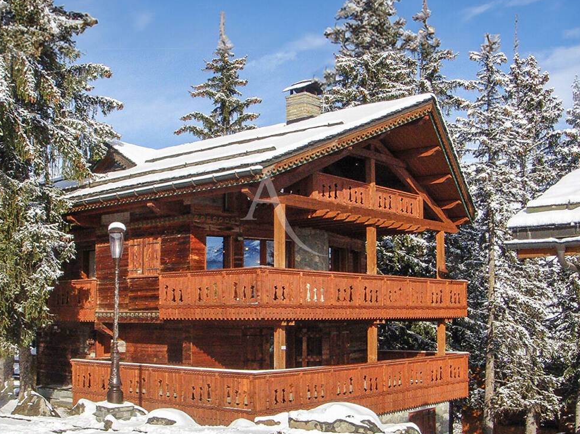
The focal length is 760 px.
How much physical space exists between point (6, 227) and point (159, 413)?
758 cm

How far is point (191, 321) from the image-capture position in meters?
21.8

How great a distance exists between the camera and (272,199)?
62.5 feet

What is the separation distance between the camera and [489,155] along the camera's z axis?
32.3 metres

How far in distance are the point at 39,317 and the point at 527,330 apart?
20062 millimetres

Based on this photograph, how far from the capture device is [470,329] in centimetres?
3406

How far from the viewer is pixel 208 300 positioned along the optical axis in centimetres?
1943

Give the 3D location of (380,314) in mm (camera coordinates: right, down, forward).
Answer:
(2591, 2812, 21958)

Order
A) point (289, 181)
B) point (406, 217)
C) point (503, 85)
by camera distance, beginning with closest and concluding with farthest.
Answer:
point (289, 181), point (406, 217), point (503, 85)

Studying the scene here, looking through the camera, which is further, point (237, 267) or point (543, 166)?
point (543, 166)

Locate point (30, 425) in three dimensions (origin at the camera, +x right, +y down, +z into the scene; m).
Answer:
(-5.70, 4.59, 16.74)

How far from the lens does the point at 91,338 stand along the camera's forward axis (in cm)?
2658

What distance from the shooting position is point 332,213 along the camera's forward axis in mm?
21354

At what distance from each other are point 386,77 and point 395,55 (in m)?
1.45

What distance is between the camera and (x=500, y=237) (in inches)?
1244

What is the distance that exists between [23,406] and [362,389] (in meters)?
8.97

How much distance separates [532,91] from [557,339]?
15077 millimetres

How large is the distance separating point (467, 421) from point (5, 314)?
23.7 meters

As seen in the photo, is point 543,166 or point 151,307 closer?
point 151,307

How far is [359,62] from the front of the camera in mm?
37897

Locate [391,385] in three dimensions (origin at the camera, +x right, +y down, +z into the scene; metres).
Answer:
(2.89, 4.79, 21.81)

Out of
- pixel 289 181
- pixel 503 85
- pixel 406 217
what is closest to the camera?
pixel 289 181

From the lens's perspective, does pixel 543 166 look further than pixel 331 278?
Yes
